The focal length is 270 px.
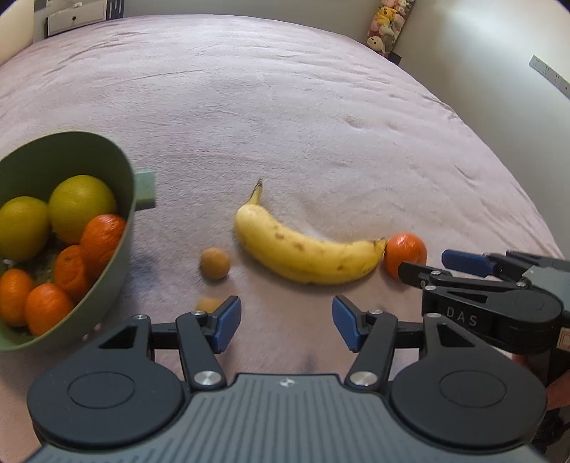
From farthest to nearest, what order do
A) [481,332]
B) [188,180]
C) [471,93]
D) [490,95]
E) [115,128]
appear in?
[471,93], [490,95], [115,128], [188,180], [481,332]

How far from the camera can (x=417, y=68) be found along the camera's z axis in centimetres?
166.5

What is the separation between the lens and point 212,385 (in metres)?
0.059

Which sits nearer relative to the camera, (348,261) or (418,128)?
(348,261)

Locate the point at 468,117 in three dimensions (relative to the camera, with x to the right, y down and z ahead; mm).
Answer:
(1258, -830, 1380)

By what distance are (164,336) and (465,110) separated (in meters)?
2.054

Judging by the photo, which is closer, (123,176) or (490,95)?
(123,176)

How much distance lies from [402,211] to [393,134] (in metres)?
0.220

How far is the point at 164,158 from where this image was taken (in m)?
0.279

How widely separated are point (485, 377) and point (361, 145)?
1.273 feet

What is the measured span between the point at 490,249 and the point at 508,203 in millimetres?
271

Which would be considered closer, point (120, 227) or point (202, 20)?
point (120, 227)

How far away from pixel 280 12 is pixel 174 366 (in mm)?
2308

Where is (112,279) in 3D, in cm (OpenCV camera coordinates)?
(-10.6, 2.5, 13.4)

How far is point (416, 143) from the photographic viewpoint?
461 millimetres

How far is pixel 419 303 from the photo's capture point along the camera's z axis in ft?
0.796

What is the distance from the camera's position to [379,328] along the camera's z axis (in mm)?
89

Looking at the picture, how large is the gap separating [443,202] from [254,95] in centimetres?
36.1

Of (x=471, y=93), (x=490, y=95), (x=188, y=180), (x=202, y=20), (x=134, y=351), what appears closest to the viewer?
(x=134, y=351)

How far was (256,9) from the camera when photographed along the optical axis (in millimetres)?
1467

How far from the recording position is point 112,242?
144 mm

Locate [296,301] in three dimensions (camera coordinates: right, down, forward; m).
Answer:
(0.009, 0.054, 0.218)

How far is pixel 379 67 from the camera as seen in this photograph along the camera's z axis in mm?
831
